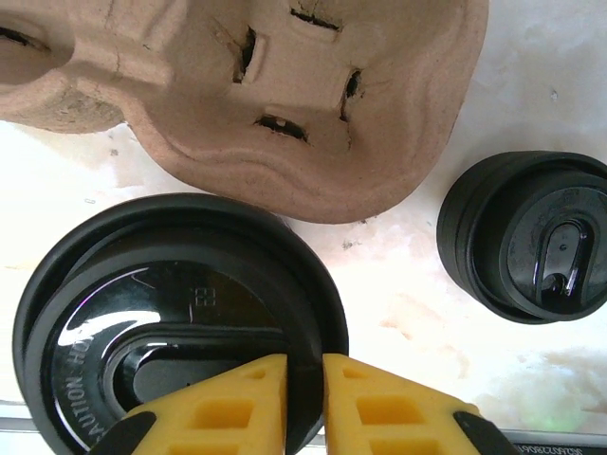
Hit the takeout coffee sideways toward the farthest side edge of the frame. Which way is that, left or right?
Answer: right
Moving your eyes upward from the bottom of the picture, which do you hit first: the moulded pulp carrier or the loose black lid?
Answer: the loose black lid
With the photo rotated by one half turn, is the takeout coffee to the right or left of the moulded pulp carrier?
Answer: right
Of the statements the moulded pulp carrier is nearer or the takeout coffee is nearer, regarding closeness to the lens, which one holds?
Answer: the takeout coffee is nearer
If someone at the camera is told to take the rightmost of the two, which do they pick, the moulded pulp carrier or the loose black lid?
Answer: the loose black lid
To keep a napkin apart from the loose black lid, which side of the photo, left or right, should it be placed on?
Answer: left
